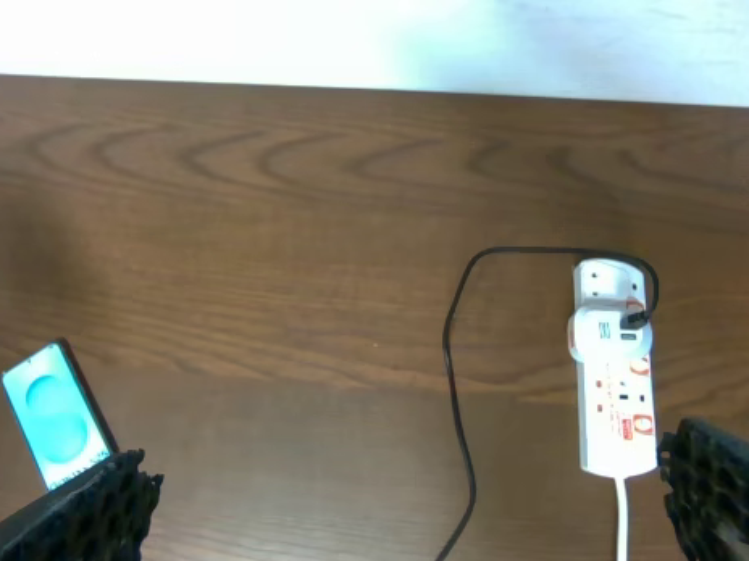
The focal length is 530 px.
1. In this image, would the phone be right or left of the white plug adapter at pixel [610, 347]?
left
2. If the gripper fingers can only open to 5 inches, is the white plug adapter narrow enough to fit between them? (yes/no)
Yes.
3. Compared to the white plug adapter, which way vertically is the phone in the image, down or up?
down
